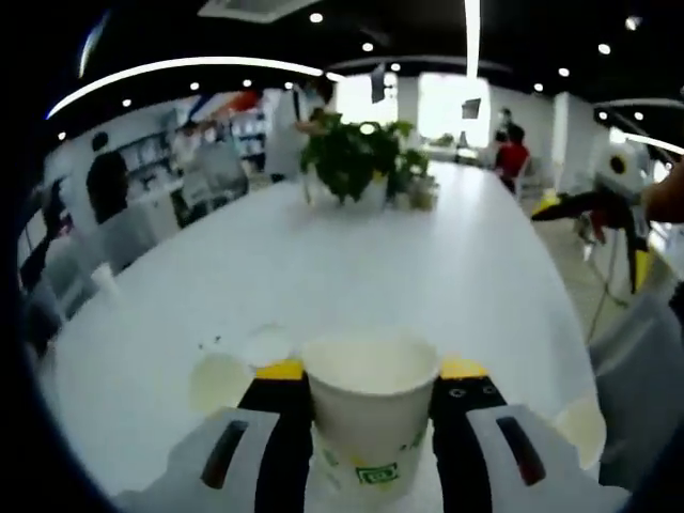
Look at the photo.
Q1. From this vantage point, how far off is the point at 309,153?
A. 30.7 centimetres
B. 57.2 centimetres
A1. B

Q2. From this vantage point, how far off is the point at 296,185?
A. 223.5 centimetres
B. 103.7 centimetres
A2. B

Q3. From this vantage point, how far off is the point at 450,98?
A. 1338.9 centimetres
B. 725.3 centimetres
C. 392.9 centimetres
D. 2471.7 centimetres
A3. C

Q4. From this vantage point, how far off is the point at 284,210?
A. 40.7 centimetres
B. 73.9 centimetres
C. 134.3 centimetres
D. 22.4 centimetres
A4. B

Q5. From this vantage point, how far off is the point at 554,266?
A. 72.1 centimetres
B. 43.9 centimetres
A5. B

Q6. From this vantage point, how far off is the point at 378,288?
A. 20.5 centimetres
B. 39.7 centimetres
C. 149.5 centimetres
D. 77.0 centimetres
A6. B

